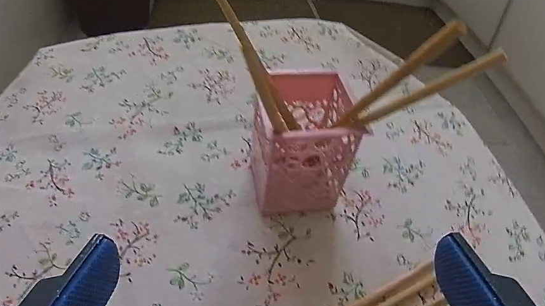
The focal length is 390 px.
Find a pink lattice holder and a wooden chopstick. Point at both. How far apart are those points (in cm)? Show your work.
Pink lattice holder: at (298, 169), depth ≈ 29.1 cm
Wooden chopstick: at (422, 272), depth ≈ 29.9 cm
Gap across the image ≈ 13.9 cm
Depth gap = 29.9 − 29.1 = 0.8 cm
Straight-line distance = √(gap across the image² + depth gap²) = √(13.9² + 0.8²) = 13.9 cm
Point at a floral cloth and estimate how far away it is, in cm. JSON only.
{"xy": [122, 135], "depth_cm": 37.3}
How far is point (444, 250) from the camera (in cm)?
10.0
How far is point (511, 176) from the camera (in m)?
0.777
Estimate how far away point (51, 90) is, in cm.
40.5
